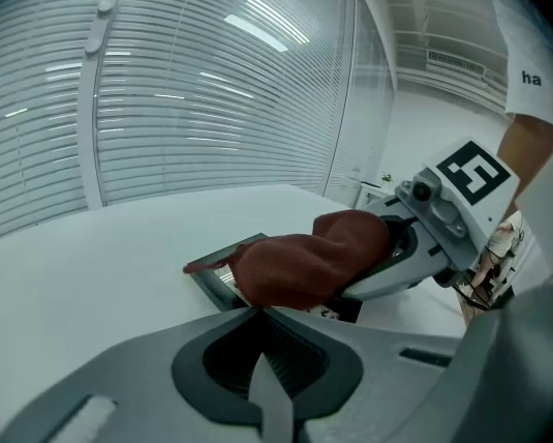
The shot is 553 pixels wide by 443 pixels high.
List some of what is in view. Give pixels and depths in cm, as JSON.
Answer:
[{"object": "cloth", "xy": [306, 265], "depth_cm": 11.6}]

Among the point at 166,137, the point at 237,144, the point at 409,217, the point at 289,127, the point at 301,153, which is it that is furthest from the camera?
the point at 301,153

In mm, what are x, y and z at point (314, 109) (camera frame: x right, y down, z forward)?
(180, -516, 634)

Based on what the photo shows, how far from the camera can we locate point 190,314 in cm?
11.2

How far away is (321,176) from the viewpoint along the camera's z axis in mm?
920

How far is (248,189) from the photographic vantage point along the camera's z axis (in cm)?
50.1

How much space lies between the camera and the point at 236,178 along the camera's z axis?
1.682 ft

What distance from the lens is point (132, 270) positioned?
13.0 cm

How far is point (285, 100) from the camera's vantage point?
1.666ft

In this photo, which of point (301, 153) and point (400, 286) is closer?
point (400, 286)

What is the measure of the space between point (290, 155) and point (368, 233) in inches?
23.64

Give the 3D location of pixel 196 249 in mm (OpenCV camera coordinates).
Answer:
(-106, 37, 190)

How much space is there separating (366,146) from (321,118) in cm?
100.9

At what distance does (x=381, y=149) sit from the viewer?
2.131 m

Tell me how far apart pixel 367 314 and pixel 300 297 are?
116 mm

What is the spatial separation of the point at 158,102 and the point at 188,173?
0.647 ft

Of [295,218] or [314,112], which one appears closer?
[295,218]

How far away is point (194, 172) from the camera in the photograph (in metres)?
0.403
